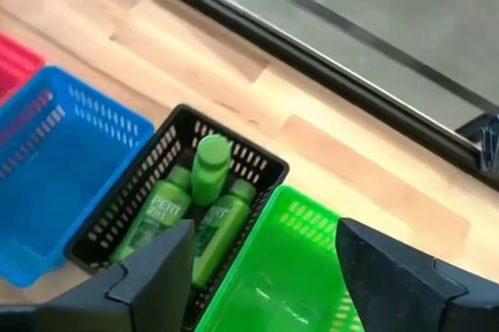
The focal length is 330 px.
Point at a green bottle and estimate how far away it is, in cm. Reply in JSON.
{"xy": [226, 217], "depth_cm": 28.0}
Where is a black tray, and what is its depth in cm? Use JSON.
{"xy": [169, 150], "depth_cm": 30.6}
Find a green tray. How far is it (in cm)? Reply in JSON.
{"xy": [279, 320], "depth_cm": 28.9}
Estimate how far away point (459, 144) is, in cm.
36.6
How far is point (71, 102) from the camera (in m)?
0.314
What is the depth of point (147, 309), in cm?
6.6
